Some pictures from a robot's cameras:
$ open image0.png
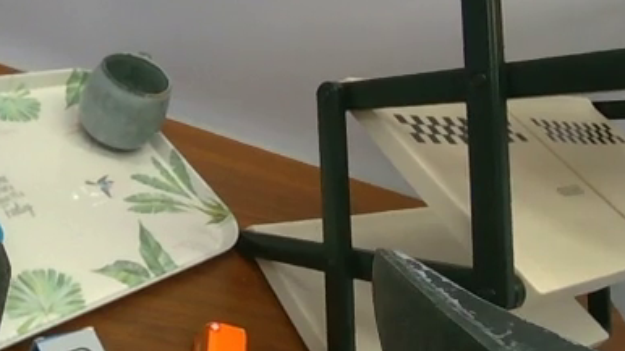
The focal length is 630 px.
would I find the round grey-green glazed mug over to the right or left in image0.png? left
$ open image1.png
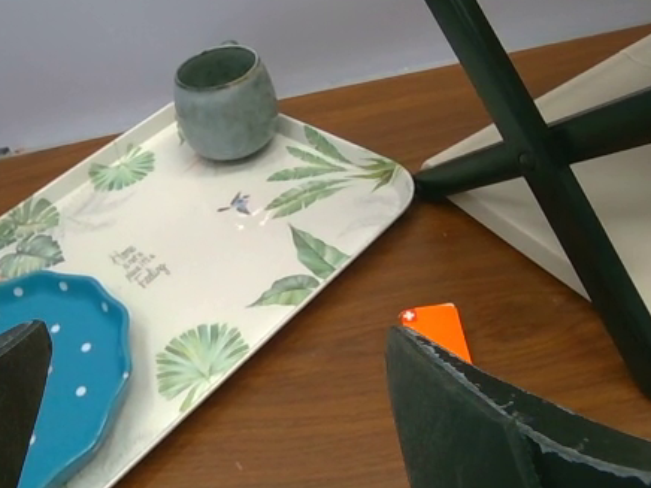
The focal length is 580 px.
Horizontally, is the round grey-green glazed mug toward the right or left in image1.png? left
